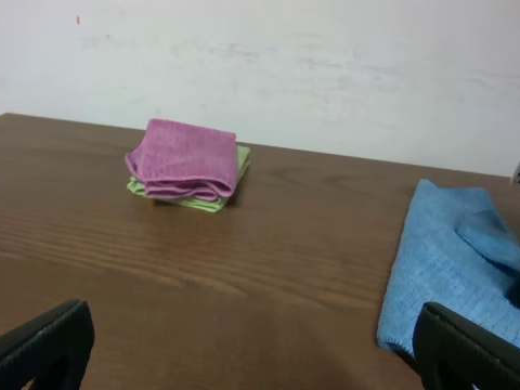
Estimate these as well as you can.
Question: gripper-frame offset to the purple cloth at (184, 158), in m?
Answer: left: 0.081, then down: 0.075, then forward: 0.333

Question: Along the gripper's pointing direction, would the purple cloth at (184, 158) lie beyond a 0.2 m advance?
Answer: yes

